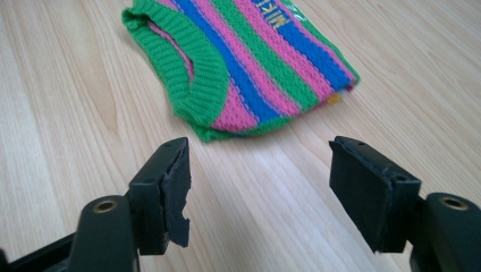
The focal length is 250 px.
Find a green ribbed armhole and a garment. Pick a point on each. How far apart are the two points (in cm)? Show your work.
Green ribbed armhole: pixel (197, 100), depth ≈ 16.6 cm
Garment: pixel (250, 67), depth ≈ 18.6 cm
Difference across the image ≈ 4.5 cm
Depth difference = 18.6 − 16.6 = 2.0 cm
Distance = √(difference across the image² + depth difference²) = √(4.5² + 2.0²) = 4.9 cm
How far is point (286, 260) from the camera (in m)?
0.137
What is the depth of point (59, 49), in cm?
17.6
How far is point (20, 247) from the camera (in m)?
0.119
